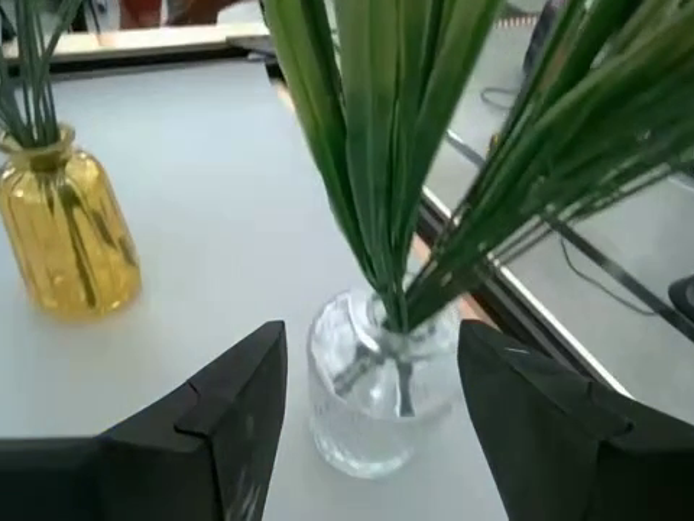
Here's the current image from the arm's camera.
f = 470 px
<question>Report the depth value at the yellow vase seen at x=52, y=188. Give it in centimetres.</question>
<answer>24.1</answer>
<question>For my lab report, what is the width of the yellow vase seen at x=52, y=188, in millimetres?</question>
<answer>59</answer>
